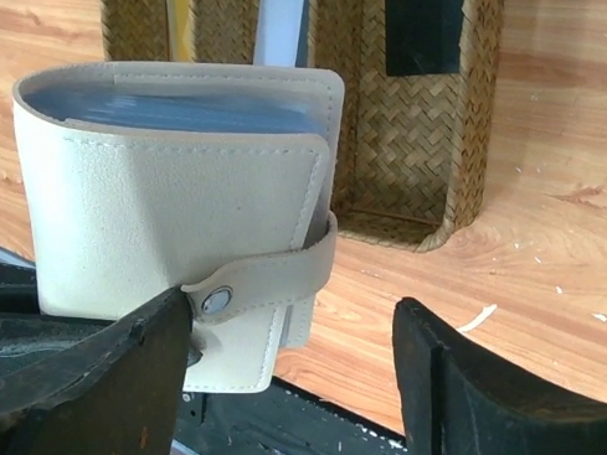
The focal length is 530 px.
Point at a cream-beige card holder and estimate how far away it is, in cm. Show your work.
Location: (180, 202)
Edges: (31, 218), (336, 234)
Apparent span = √((336 − 31)² + (234 − 218)²) = 305 px
True span ≈ 7.6 cm
Distance from the camera = focal length × true span ÷ apparent span = 530 × 7.6 ÷ 305 = 13.2 cm
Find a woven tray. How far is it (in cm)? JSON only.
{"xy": [415, 135], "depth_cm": 33.0}
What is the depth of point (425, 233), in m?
0.305
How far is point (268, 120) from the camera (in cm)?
13.0
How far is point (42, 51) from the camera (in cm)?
49.5
